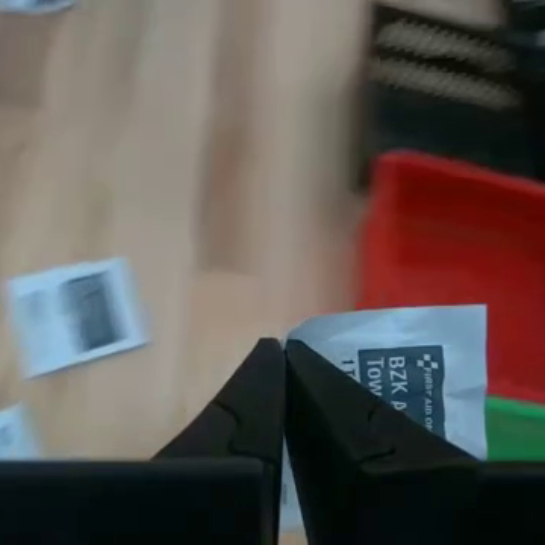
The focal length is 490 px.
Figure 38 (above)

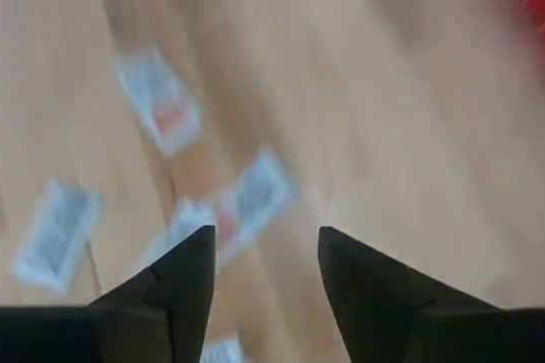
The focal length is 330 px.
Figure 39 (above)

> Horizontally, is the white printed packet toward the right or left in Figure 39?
left
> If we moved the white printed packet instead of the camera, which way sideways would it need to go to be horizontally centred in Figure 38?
right
